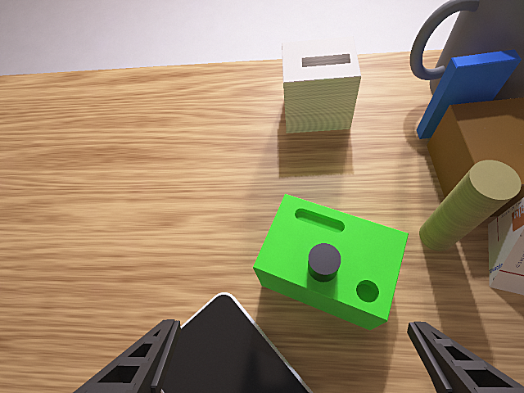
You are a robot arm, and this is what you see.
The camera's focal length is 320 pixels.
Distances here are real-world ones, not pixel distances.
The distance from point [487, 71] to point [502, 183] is 10.3 cm.
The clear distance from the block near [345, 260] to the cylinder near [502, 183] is 3.0 cm.
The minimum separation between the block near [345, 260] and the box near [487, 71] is 12.0 cm.
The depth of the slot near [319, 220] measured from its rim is 0.5 cm.
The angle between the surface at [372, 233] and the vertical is 90°.
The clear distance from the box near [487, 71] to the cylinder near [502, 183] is 8.1 cm.
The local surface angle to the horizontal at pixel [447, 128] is 90°.
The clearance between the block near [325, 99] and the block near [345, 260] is 9.5 cm.
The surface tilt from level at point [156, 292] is 0°.
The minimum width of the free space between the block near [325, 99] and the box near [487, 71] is 6.0 cm.
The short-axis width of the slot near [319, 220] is 0.9 cm.
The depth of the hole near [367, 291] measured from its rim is 1.1 cm.
